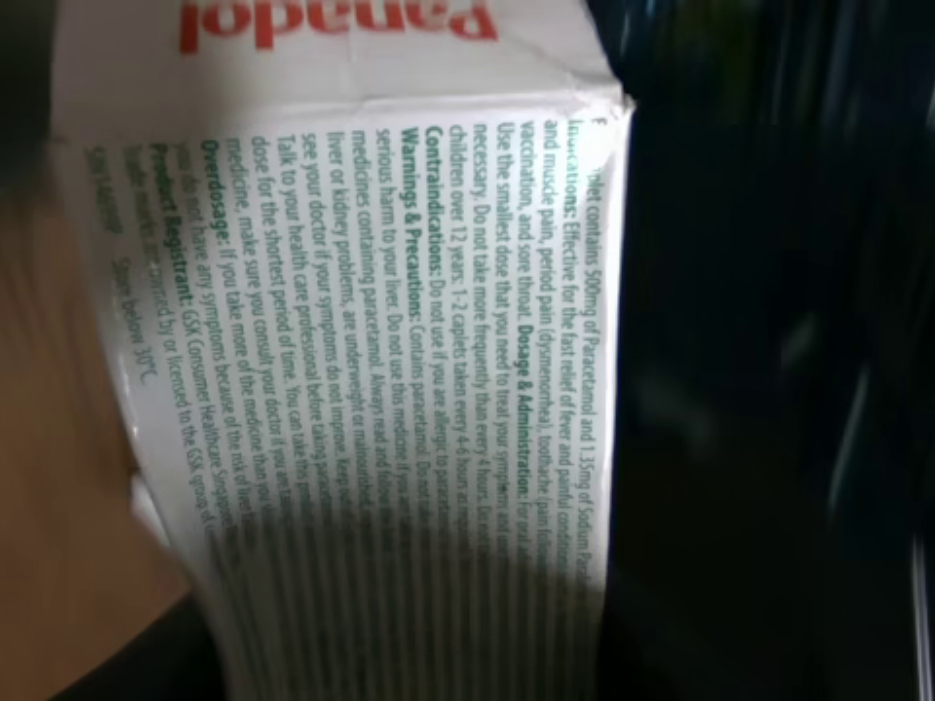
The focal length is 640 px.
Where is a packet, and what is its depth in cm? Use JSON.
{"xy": [339, 162], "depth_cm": 5.6}
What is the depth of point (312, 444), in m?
0.065
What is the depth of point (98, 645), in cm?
52.8
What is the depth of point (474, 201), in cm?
5.8
